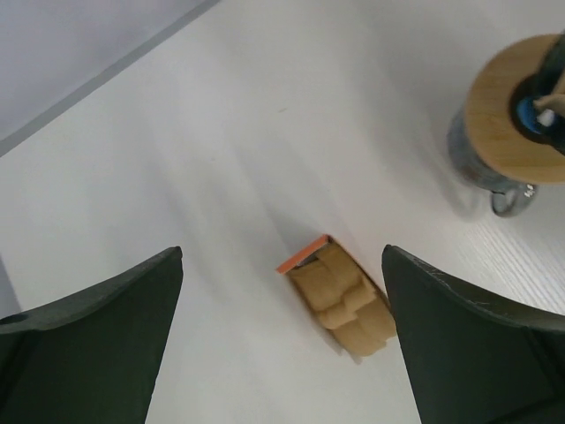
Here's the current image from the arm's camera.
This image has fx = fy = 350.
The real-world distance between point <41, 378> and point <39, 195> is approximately 52.1 cm.
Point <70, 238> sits 46.9 cm from the camera.
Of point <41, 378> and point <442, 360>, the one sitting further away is point <442, 360>.
